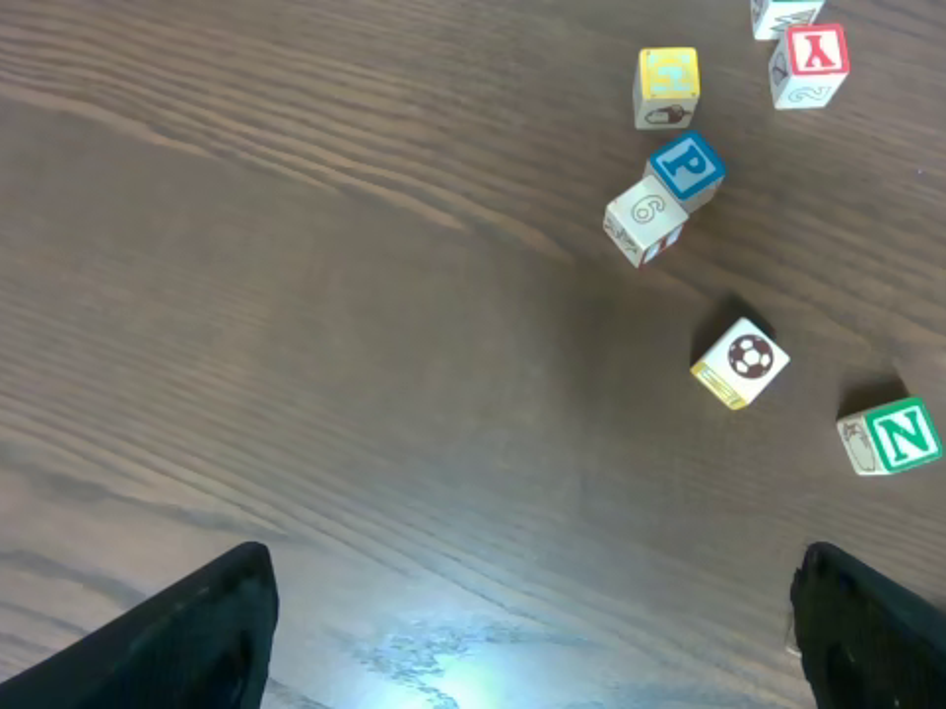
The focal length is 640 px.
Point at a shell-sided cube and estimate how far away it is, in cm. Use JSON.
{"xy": [745, 361], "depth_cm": 30.3}
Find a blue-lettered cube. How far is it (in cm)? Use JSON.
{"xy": [688, 166], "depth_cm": 32.5}
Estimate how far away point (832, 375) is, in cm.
33.1
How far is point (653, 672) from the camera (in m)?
0.305
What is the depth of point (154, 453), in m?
0.336
